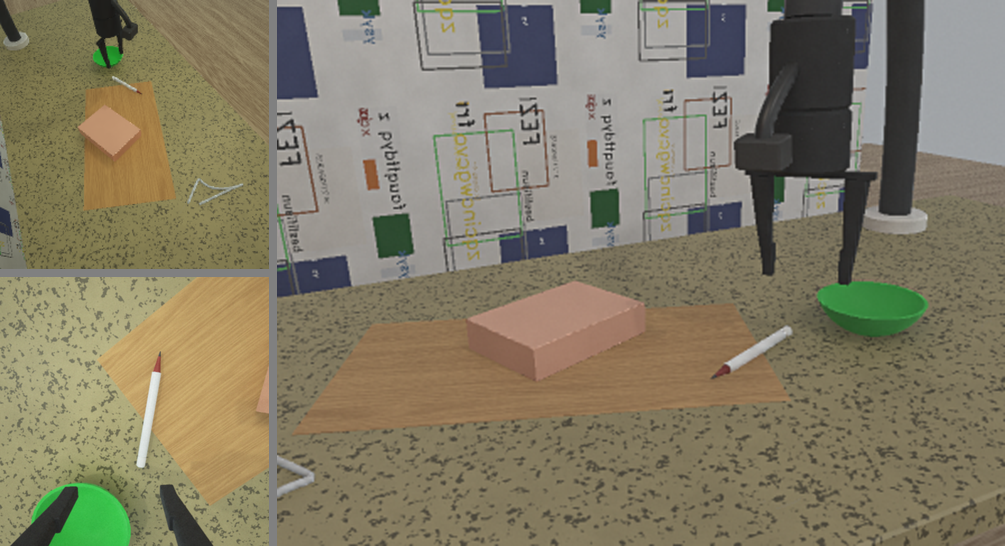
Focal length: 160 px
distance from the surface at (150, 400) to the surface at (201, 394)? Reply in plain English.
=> Somewhere around 2.2 inches.
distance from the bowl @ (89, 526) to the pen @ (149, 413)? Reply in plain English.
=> Somewhere around 6.0 inches.
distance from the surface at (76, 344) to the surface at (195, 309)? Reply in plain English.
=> Somewhere around 5.0 inches.
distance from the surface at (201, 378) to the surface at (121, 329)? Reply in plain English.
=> Somewhere around 3.8 inches.
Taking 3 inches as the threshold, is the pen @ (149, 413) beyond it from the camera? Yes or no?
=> Yes.
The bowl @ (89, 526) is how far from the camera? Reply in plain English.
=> The bowl @ (89, 526) sits about 7.3 inches away.
